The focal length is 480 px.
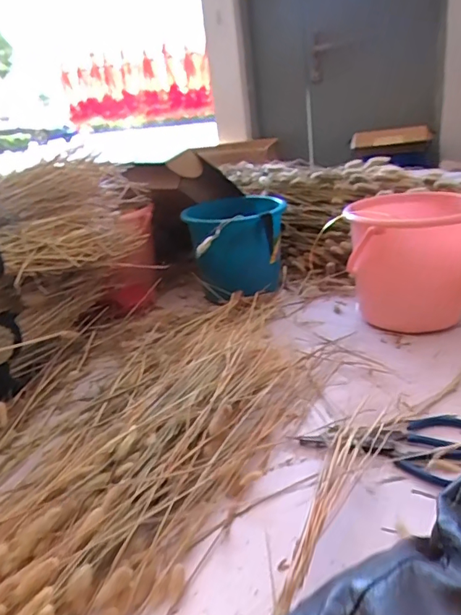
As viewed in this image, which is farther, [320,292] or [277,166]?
[277,166]

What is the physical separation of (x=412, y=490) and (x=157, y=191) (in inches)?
29.89

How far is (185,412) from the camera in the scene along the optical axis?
597 millimetres

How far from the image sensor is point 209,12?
94.11 inches

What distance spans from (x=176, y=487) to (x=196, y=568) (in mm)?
86

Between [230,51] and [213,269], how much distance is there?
1.906 metres

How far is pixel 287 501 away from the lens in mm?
520

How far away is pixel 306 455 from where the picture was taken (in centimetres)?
57.6

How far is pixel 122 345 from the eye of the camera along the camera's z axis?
895 mm

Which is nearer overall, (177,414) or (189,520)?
(189,520)

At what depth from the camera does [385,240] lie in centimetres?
76.5

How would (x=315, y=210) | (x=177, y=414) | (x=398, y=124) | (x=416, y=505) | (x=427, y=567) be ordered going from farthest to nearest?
(x=398, y=124), (x=315, y=210), (x=177, y=414), (x=416, y=505), (x=427, y=567)

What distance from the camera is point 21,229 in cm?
71.4

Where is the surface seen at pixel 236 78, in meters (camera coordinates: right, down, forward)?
(0.031, -1.227, 2.588)

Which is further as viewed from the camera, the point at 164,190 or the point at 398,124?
the point at 398,124

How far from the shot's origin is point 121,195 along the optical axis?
3.056ft

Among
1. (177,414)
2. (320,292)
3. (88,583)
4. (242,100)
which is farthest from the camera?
(242,100)

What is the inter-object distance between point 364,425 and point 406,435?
51 millimetres

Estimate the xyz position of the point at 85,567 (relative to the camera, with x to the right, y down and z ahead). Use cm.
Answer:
(-12.4, 22.1, 41.2)

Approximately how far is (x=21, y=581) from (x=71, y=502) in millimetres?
98

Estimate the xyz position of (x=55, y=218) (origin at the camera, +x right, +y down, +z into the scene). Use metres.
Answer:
(-0.273, -0.138, 0.752)

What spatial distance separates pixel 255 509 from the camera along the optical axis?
0.510 m

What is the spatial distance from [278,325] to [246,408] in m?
0.280
